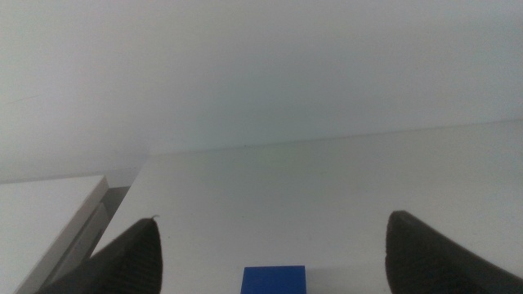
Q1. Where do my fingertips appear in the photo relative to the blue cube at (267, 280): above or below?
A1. above

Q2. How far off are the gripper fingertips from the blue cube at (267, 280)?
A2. 18.8cm

